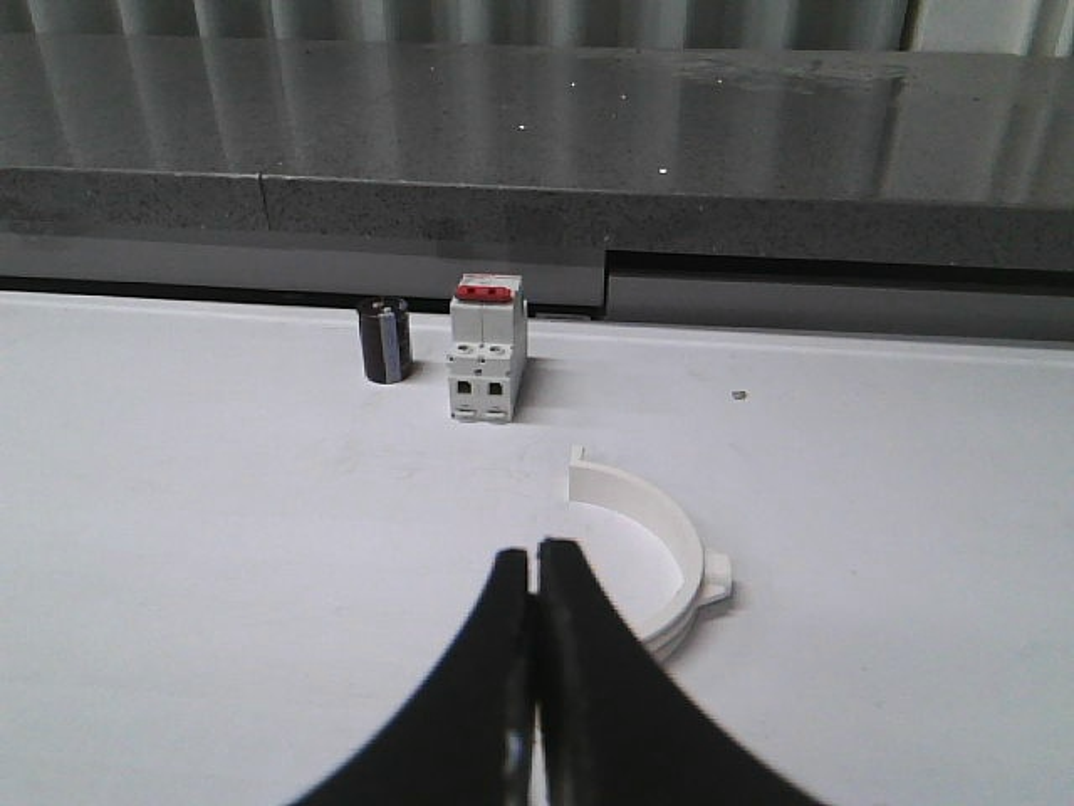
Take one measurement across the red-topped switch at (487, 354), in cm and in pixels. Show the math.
Real size ≈ 8.2 cm
Edge pixels: (484, 420), (491, 274)
Size in the image = √((491 - 484)² + (420 - 274)²) = 146 px
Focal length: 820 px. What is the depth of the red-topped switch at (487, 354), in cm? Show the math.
Distance = focal length × real size / size in the image = 820 × 8.2 / 146 = 46.1 cm
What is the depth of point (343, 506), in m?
0.403
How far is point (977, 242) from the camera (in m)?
0.499
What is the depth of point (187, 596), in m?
0.351
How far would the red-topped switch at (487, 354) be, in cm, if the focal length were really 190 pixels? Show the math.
Distance = focal length × real size / size in the image = 190 × 8.2 / 146 = 10.7 cm
